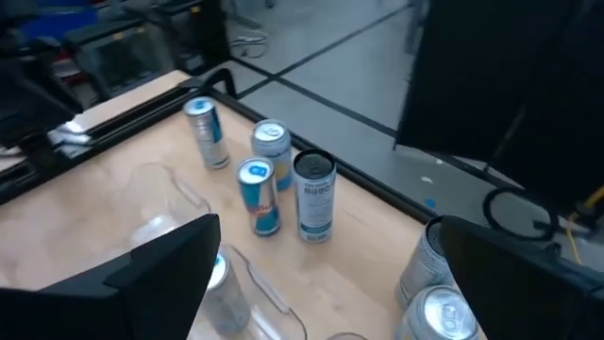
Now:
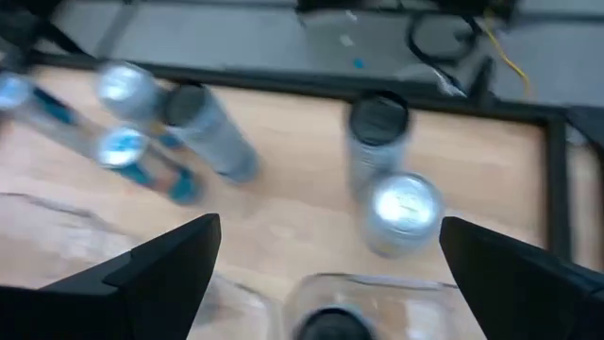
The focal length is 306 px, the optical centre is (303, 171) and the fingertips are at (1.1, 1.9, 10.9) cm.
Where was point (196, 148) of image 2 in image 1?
[301, 198]
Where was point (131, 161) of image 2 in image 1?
[255, 183]
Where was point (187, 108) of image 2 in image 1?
[315, 167]
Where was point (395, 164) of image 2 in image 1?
[451, 282]
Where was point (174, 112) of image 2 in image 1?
[300, 166]
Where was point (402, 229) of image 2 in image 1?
[441, 335]
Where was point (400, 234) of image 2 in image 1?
[438, 336]
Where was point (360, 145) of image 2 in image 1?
[430, 250]
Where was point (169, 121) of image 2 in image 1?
[296, 170]
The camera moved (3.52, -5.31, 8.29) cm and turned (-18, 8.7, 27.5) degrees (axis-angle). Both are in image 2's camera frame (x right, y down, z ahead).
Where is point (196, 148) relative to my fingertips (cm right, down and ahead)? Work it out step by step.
Same point in image 1: (301, 198)
Lens distortion: small
Corrected for the turn = (301, 198) rotated by (18, -8.7, -27.5) degrees = (245, 113)
Parallax in x = 245 - 196 = 49 px
Pixels from centre = 245 - 303 = -58 px
Depth = (focal length × move right - pixels from centre × move ahead) / parallax = (306 × 3.52 - (-58) × 8.29) / 49 = (1077.12 - (-480.82)) / 49 = 1557.94 / 49 = 31.8 cm
Right of the camera = (x - centre x) × depth / focal length = (196 - 303) × 31.8 / 306 = -11.1 cm
Down from the camera = (y - centre y) × depth / focal length = (148 - 171) × 31.8 / 306 = -2.4 cm
Offset = (right, down, depth) - fingertips = (-11.1, -2.4, 31.8) - (1.1, 1.9, 10.9) = (-12.2, -4.3, 20.9) cm
Between the fingers? no
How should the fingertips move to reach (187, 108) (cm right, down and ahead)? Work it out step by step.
Same point in image 1: (315, 167)
Lens distortion: small
Corrected for the turn = (315, 167) rotated by (18, -8.7, -27.5) degrees = (242, 76)
Parallax in x = 242 - 187 = 55 px
Pixels from centre = 242 - 303 = -61 px
Depth = (focal length × move right - pixels from centre × move ahead) / parallax = (306 × 3.52 - (-61) × 8.29) / 55 = (1077.12 - (-505.69)) / 55 = 1582.81 / 55 = 28.8 cm
Right of the camera ≈ -11.1 cm
Down from the camera ≈ -6.0 cm
Offset = (right, down, depth) - fingertips = (-11.1, -6.0, 28.8) - (1.1, 1.9, 10.9) = (-12.2, -7.9, 17.9) cm
Between the fingers? no
